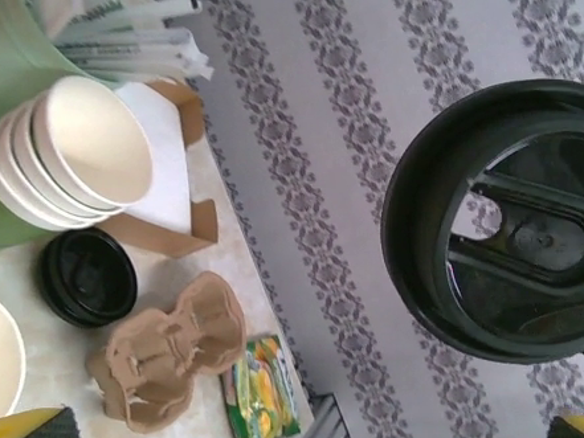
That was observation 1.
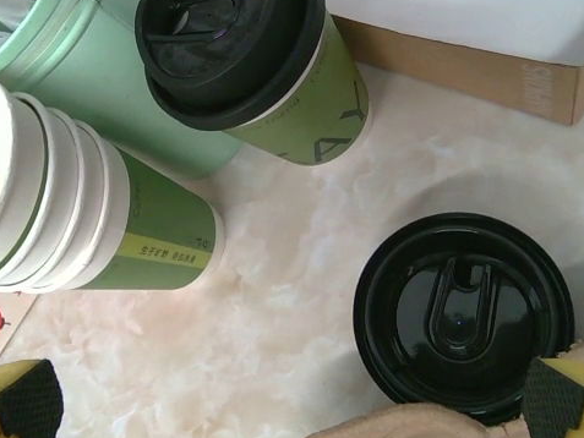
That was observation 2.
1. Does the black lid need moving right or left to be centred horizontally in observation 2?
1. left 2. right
1. left
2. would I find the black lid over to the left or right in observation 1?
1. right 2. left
2. left
